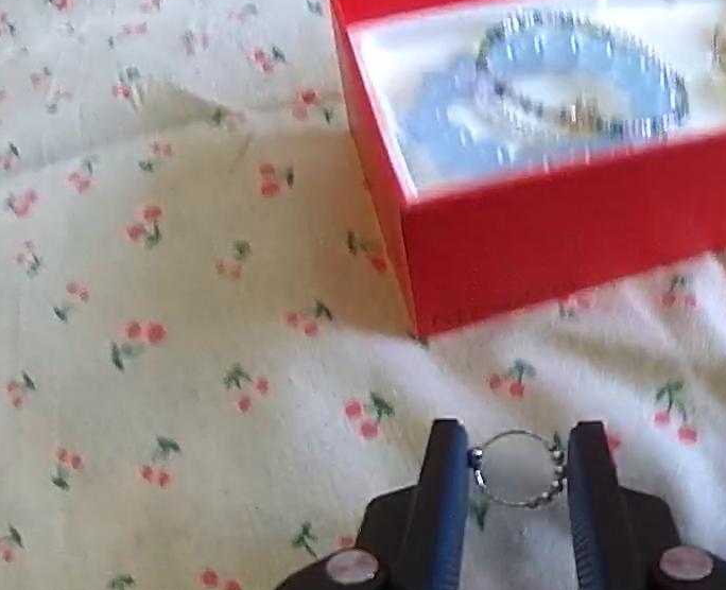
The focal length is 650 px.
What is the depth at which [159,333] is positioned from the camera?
0.185m

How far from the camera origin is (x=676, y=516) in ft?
0.461

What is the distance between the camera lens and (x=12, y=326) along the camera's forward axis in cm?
19.9

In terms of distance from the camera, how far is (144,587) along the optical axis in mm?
149

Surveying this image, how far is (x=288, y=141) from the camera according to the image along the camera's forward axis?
0.724 feet

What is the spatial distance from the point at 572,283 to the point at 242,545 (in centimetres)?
11.1

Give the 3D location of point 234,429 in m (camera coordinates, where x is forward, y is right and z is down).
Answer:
(0.166, -0.034, 0.034)

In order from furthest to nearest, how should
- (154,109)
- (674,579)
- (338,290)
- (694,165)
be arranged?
(154,109) > (338,290) > (694,165) > (674,579)

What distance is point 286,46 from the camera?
24.4 centimetres

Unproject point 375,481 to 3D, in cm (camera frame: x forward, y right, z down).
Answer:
(15.4, 0.2, 4.5)

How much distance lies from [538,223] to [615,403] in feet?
0.173

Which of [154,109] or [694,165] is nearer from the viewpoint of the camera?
[694,165]

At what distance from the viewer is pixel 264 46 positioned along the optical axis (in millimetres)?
244

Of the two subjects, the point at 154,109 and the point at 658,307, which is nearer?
the point at 658,307

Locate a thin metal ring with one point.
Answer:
(518, 471)

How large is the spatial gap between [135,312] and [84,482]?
0.052 metres

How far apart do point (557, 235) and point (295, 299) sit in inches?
2.90

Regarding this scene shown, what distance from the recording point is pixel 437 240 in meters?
0.146
